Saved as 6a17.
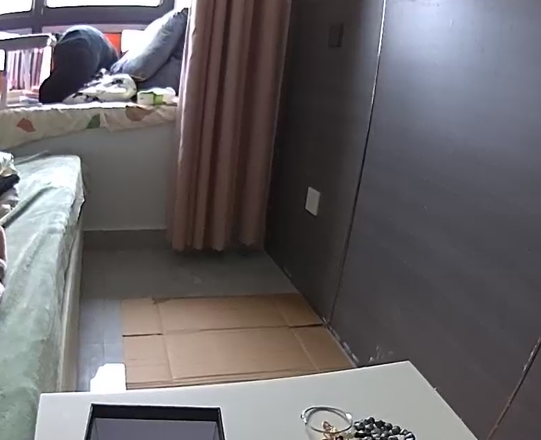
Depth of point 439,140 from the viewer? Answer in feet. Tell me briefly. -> Maybe 3.1 ft.
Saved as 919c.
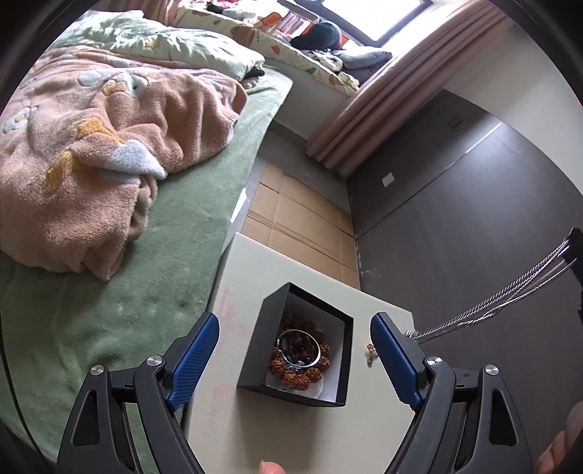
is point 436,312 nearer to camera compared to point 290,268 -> no
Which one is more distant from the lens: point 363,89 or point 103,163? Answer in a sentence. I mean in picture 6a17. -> That would be point 103,163.
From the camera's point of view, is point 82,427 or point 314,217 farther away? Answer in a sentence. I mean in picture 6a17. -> Point 314,217 is the more distant one.
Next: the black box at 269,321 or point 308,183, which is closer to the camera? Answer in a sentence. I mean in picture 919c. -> I'd say the black box at 269,321.
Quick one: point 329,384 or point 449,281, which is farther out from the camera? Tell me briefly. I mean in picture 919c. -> point 449,281
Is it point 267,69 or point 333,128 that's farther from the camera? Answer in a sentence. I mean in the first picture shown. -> My answer is point 267,69.
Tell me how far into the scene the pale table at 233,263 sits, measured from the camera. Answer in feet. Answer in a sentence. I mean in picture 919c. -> I'd estimate 0.9 ft.
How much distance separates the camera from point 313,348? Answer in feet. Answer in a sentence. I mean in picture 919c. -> It's about 0.8 ft away.
